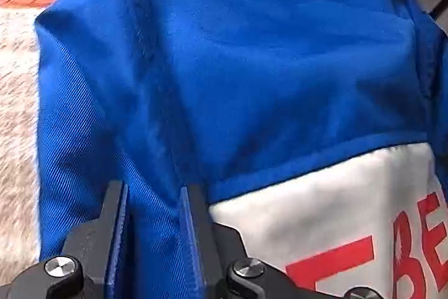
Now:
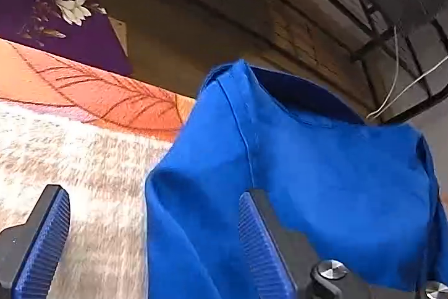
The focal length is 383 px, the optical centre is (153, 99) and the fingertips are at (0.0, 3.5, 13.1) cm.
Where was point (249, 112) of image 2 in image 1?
out of view
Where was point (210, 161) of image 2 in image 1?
out of view
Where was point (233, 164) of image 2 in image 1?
out of view
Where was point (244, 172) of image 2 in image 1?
out of view
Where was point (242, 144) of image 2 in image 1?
out of view
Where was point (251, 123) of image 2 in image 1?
out of view
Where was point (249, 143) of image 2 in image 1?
out of view
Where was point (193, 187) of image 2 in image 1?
[76, 21]
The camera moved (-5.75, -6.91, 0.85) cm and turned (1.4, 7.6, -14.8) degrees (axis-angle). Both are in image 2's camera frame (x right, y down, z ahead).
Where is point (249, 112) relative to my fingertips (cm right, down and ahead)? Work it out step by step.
Same point in image 1: out of view, so can't triangulate
Estimated depth ≈ 16.4 cm
Right of the camera = (x - centre x) × depth / focal length = (249 - 153) × 16.4 / 383 = 4.1 cm
Down from the camera = (y - centre y) × depth / focal length = (112 - 99) × 16.4 / 383 = 0.6 cm
Offset = (right, down, depth) - fingertips = (4.1, 0.6, 16.4) - (0.0, 3.5, 13.1) = (4.1, -2.9, 3.3) cm
Is that point where the fingertips would close? no
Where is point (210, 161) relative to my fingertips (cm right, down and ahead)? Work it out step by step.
Same point in image 1: out of view, so can't triangulate
Estimated depth ≈ 14.3 cm
Right of the camera = (x - centre x) × depth / focal length = (210 - 153) × 14.3 / 383 = 2.1 cm
Down from the camera = (y - centre y) × depth / focal length = (161 - 99) × 14.3 / 383 = 2.3 cm
Offset = (right, down, depth) - fingertips = (2.1, 2.3, 14.3) - (0.0, 3.5, 13.1) = (2.1, -1.2, 1.2) cm
Is that point where the fingertips would close? maybe
